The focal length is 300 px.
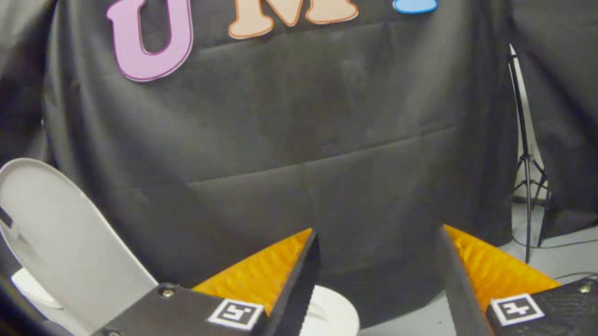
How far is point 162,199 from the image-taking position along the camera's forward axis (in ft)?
2.559

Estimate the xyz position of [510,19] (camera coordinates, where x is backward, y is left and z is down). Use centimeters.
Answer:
(-75.7, -76.7, -62.7)

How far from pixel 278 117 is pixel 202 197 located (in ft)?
1.054

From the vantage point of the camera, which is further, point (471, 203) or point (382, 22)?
point (471, 203)

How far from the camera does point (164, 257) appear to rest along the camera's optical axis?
32.02 inches

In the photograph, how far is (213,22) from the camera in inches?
27.23

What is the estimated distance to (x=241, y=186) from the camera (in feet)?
2.545

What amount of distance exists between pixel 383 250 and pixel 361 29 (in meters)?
0.728

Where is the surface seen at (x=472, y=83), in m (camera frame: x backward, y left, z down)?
(-0.751, -0.522, -0.288)

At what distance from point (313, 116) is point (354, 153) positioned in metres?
0.156

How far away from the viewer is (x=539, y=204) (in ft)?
3.211

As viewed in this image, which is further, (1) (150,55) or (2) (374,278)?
(2) (374,278)

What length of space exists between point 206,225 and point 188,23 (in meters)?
0.623

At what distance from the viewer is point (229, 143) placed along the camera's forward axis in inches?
29.87

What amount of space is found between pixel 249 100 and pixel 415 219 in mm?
588

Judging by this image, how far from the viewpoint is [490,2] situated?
739 millimetres

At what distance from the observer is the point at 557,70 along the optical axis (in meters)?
0.680

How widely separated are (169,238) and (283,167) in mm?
431

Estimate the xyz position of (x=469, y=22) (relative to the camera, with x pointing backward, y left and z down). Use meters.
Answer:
(-0.721, -0.527, -0.533)

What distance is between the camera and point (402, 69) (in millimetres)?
749
